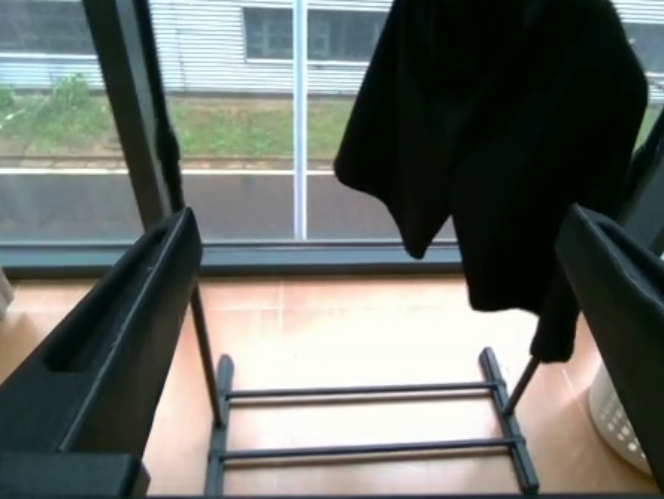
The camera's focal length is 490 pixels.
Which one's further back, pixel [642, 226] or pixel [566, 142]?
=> pixel [642, 226]
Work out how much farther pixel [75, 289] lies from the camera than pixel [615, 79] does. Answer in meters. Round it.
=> about 1.10 m
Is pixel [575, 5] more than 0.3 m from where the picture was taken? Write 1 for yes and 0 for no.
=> 1
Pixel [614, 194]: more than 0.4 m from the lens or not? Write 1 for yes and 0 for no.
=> 1
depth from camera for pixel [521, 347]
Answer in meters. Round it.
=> about 1.53 m
